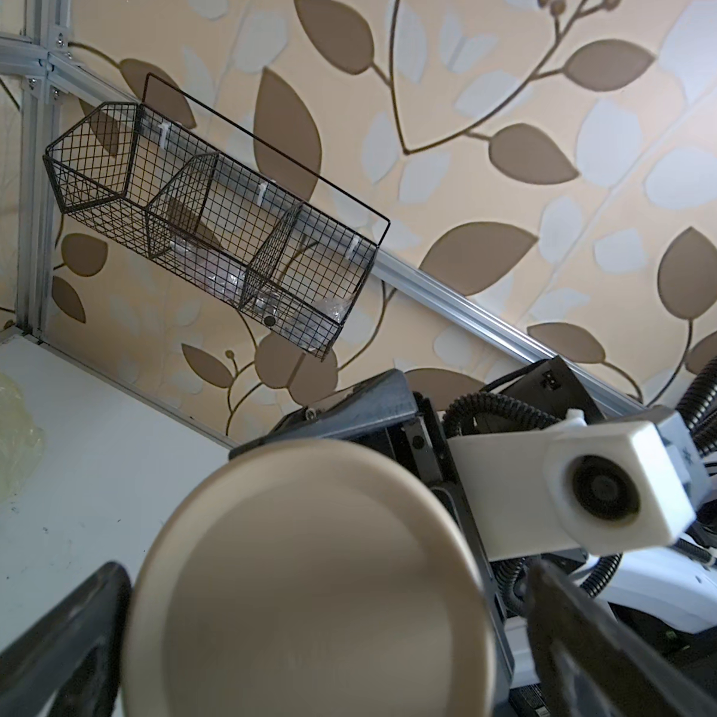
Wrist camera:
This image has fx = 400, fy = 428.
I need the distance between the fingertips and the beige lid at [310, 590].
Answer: 0.011 metres
